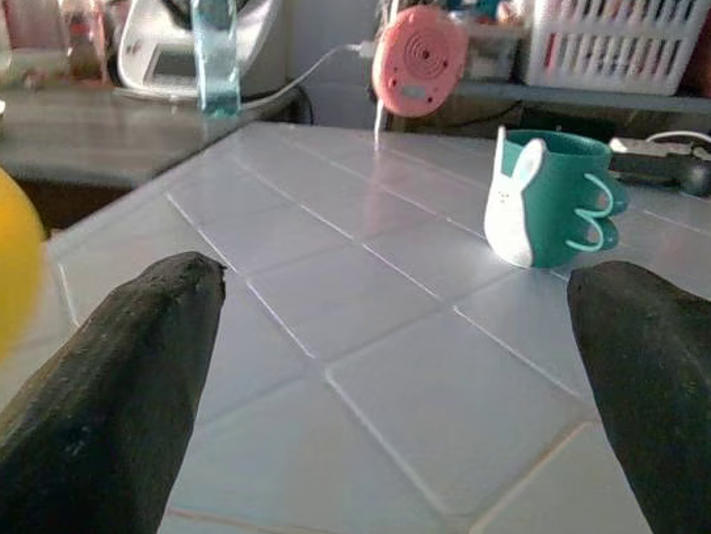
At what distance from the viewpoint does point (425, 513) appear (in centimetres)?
21.2

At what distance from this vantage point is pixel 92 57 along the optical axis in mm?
1073

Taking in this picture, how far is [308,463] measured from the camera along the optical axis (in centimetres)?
22.9

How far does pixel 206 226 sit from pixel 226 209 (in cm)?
4.7

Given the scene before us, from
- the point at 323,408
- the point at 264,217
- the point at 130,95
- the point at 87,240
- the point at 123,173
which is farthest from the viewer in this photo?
the point at 130,95

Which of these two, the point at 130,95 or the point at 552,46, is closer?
the point at 552,46

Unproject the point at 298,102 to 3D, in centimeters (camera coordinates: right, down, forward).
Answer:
(-12.7, -36.0, 114.7)

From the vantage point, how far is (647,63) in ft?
2.462

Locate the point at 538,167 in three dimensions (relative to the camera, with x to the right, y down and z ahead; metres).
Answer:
(0.125, -0.069, 0.365)

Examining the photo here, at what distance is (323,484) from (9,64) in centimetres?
108.1

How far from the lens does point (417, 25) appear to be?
73.1cm

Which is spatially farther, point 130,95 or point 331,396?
point 130,95

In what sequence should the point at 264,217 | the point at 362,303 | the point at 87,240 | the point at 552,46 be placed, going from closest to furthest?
1. the point at 362,303
2. the point at 87,240
3. the point at 264,217
4. the point at 552,46

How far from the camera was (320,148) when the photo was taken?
2.375 ft

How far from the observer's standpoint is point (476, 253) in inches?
17.06

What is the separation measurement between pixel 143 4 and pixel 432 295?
3.058 ft

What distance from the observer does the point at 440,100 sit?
0.774m

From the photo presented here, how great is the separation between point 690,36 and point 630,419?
2.764ft

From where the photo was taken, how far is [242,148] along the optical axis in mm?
704

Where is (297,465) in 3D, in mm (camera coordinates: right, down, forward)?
(-25, 84, 228)

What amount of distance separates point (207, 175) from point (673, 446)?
57.4 centimetres

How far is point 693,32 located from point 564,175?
1.810ft

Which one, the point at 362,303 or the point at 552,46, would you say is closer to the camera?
the point at 362,303
